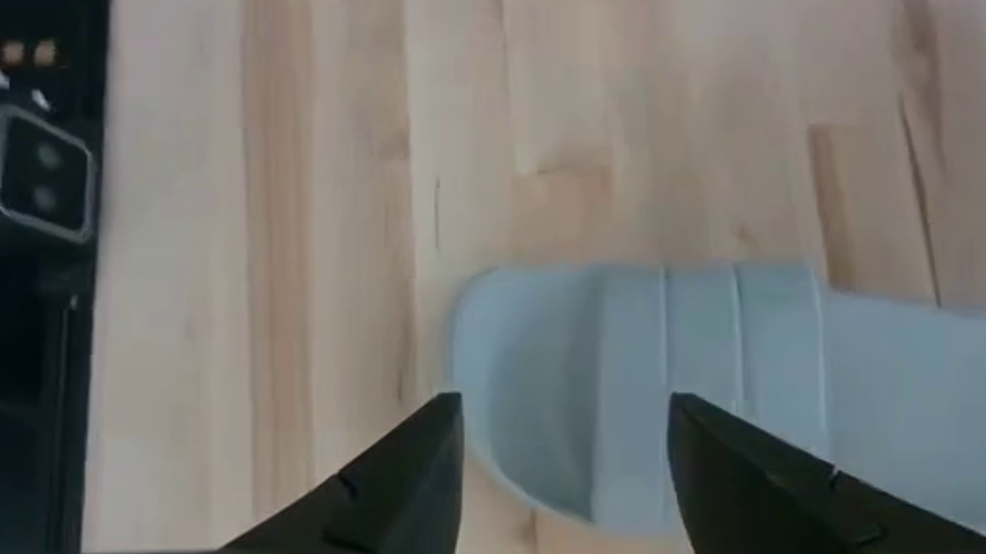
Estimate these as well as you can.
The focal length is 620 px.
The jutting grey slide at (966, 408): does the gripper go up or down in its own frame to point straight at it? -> down
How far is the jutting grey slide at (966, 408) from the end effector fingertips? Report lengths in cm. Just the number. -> 18.6
